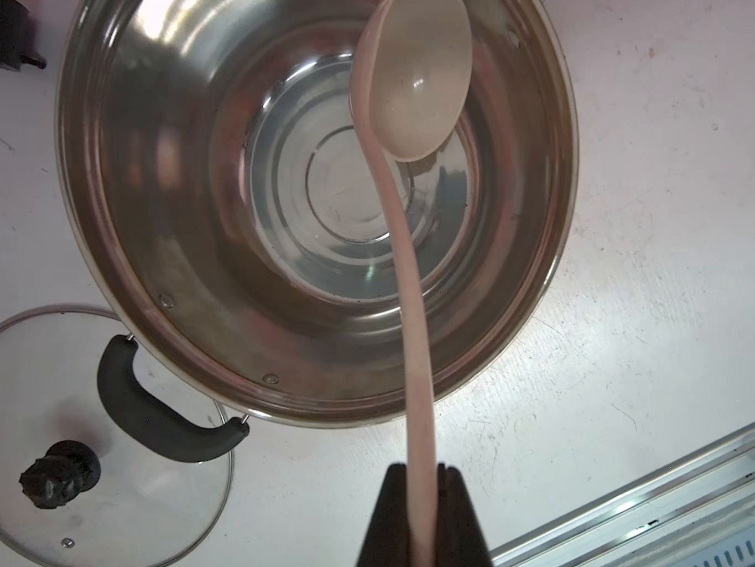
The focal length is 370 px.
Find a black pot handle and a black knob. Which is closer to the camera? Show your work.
Black pot handle: at (190, 443), depth ≈ 20.5 cm
Black knob: at (65, 473), depth ≈ 29.2 cm
Comparison: 20.5 < 29.2
Answer: black pot handle
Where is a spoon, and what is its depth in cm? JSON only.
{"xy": [411, 67], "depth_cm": 22.4}
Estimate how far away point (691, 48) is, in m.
0.299
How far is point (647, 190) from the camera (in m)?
0.317
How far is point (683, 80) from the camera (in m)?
0.303
